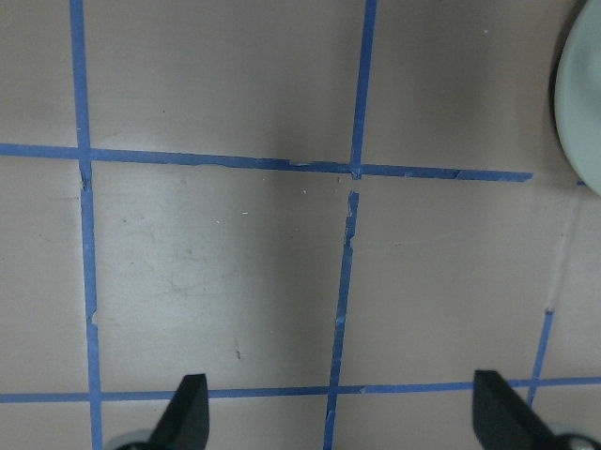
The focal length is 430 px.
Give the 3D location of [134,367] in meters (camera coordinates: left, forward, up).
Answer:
(0.168, 0.430, -0.143)

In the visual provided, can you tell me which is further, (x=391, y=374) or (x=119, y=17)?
(x=391, y=374)

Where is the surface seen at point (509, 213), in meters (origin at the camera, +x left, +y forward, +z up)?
(-0.211, 0.448, 0.011)

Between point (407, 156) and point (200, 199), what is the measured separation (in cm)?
19.9

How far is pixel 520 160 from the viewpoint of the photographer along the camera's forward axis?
1.427ft

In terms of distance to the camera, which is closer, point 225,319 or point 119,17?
point 119,17

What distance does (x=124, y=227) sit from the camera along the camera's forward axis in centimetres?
39.3

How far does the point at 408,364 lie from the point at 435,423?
8.9cm

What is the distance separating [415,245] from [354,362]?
14.2 centimetres

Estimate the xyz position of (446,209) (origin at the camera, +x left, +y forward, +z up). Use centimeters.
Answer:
(-14.2, 43.6, 1.5)

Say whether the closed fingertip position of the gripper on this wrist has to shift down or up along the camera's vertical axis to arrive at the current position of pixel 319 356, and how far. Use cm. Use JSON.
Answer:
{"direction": "down", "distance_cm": 8.1}

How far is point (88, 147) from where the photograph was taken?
0.372 metres

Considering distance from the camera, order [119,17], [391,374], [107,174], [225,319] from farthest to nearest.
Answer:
[391,374]
[225,319]
[107,174]
[119,17]

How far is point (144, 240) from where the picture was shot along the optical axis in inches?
15.70

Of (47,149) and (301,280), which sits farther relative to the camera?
(301,280)

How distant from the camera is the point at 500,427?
12.5 cm

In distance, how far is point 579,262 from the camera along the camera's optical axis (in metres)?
0.476

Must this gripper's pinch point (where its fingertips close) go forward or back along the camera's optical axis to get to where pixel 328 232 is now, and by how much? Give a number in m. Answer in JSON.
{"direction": "forward", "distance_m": 0.263}

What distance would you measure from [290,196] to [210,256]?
0.311 ft

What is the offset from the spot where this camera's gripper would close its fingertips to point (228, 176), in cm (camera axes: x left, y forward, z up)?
(8.1, 23.5, 10.2)

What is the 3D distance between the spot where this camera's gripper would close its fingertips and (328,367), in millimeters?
317

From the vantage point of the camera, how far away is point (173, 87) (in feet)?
1.213

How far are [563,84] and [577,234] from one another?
164 mm

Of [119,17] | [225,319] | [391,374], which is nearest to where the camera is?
[119,17]

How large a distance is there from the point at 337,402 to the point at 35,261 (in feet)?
1.094

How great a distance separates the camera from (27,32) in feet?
1.126

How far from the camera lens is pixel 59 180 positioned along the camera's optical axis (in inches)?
14.76
